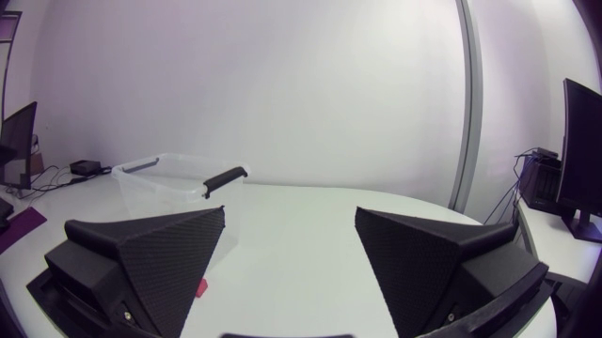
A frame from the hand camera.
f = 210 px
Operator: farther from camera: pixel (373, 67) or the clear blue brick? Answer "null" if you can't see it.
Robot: null
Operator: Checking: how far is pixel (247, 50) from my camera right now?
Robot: 71.8 centimetres.
